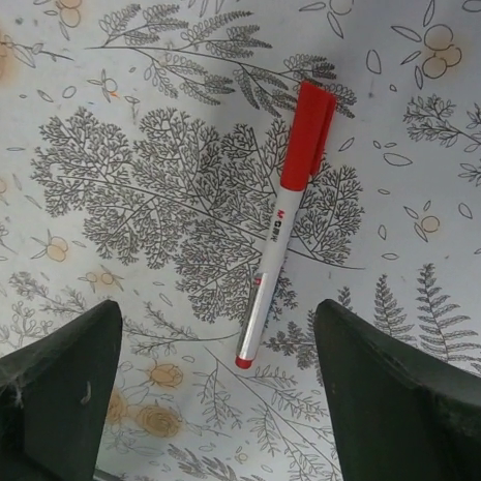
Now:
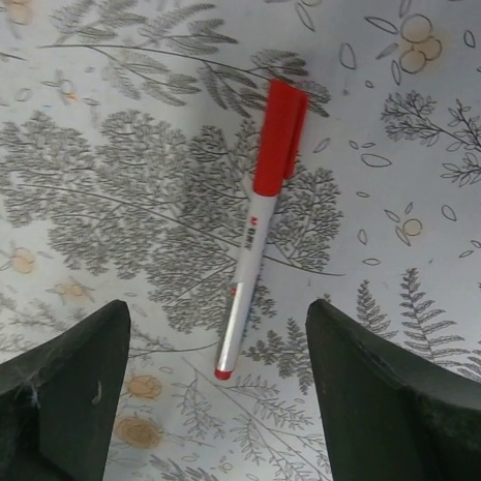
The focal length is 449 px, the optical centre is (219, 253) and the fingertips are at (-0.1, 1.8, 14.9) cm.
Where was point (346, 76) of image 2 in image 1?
[371, 79]
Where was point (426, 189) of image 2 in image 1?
[444, 188]
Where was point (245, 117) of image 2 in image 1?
[276, 116]
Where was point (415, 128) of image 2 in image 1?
[435, 130]
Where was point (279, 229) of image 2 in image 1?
[303, 223]
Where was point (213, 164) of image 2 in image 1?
[244, 161]
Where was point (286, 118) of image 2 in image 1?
[314, 118]
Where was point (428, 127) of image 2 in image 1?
[448, 129]
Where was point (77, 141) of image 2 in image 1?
[116, 136]
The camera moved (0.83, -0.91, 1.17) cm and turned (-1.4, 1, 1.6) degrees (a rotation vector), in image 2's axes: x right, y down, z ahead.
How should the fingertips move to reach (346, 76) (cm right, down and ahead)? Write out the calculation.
Match in image 1: (371, 79)
Lens distortion: small
Corrected for the turn = (371, 79) rotated by (1.4, -1, -1.6) degrees = (359, 63)
Shift in x = 359 - 346 = 13 px
Pixels from centre = 359 - 219 = 140 px
Depth = (focal length * move right - pixels from centre * move ahead) / shift = (449 * 0.83 - 140 * 1.17) / 13 = (372.67 - 163.8) / 13 = 208.87 / 13 = 16.1 cm
Right of the camera = (x - centre x) * depth / focal length = (346 - 219) * 16.1 / 449 = 4.6 cm
Down from the camera = (y - centre y) * depth / focal length = (76 - 253) * 16.1 / 449 = -6.3 cm
Offset = (right, down, depth) - fingertips = (4.6, -6.3, 16.1) - (-0.1, 1.8, 14.9) = (4.7, -8.1, 1.2) cm
Is that point where the fingertips would close? no
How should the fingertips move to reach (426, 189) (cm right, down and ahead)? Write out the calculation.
Match in image 1: (444, 188)
Lens distortion: small
Corrected for the turn = (444, 188) rotated by (1.4, -1, -1.6) degrees = (433, 171)
Shift in y = 171 - 189 = -18 px
Pixels from centre = 171 - 253 = -82 px
Depth = (focal length * move down - pixels from centre * move ahead) / shift = (449 * (-0.91) - (-82) * 1.17) / (-18) = (-408.59 - (-95.94)) / (-18) = -312.65 / (-18) = 17.4 cm
Right of the camera = (x - centre x) * depth / focal length = (426 - 219) * 17.4 / 449 = 8.0 cm
Down from the camera = (y - centre y) * depth / focal length = (189 - 253) * 17.4 / 449 = -2.5 cm
Offset = (right, down, depth) - fingertips = (8.0, -2.5, 17.4) - (-0.1, 1.8, 14.9) = (8.1, -4.3, 2.5) cm
Is that point where the fingertips would close? no
